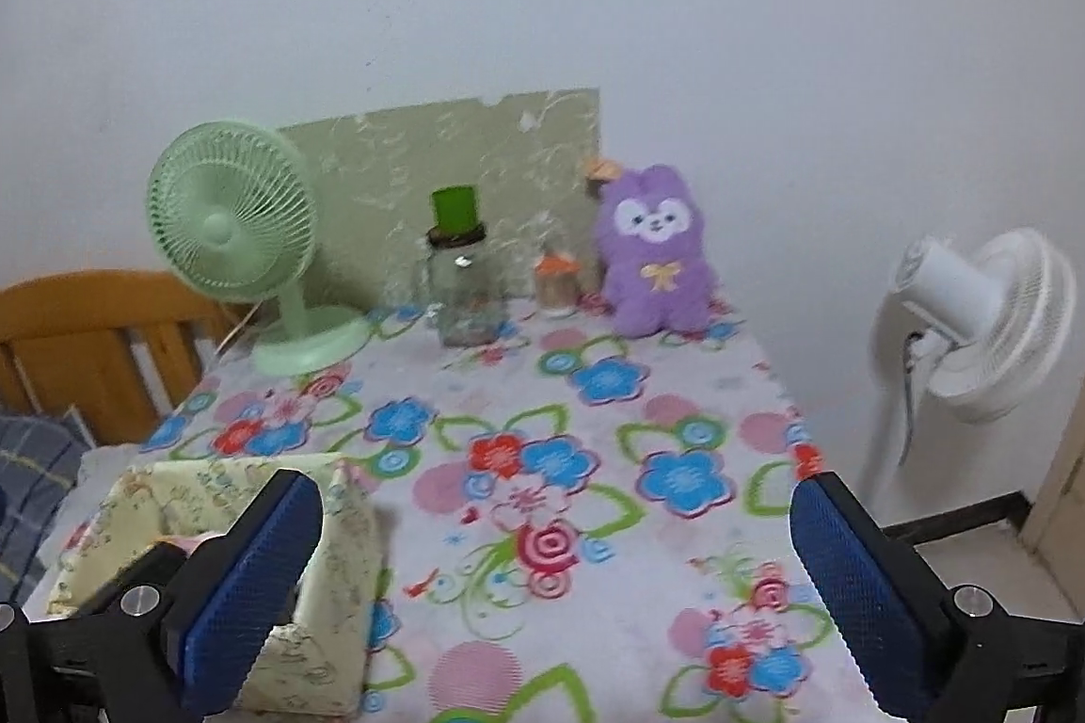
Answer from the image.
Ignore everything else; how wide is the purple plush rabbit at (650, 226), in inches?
~4.9 in

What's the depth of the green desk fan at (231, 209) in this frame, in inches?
~21.2 in

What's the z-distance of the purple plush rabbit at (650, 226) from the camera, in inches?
~27.0 in

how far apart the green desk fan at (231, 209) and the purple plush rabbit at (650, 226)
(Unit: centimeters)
~48.0 cm

